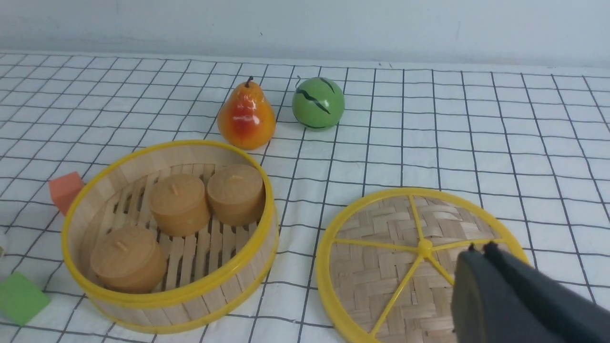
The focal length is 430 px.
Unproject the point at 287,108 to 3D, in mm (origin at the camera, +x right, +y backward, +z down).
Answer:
(-44, -708, -117)

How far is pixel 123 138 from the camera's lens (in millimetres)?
683

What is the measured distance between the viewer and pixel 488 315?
8.2cm

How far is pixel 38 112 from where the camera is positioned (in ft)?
2.454

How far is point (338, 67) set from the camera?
30.97 inches

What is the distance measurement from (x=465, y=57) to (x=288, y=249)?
1.667ft

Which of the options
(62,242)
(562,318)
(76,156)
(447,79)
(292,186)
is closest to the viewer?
(562,318)

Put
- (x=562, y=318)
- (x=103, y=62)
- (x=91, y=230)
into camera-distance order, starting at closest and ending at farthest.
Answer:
(x=562, y=318) → (x=91, y=230) → (x=103, y=62)

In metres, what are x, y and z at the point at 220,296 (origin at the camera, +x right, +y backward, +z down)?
(-0.093, -0.434, 0.117)

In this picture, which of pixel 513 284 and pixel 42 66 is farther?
pixel 42 66

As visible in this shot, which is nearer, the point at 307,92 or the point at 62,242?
the point at 62,242

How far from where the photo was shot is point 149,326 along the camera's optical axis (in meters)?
0.434

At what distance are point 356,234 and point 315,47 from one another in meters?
0.454

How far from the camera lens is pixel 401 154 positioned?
61.4 centimetres

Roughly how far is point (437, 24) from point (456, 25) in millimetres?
32

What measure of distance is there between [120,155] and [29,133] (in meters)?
0.185

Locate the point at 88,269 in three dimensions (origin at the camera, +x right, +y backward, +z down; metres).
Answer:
(-0.233, -0.450, 0.094)

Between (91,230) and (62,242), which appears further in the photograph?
(91,230)

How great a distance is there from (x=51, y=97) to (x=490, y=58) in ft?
2.583

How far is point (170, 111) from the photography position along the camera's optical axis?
725 mm

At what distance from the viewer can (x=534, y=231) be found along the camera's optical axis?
19.96 inches

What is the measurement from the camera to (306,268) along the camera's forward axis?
0.489 meters

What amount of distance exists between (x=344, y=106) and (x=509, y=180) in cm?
25.0
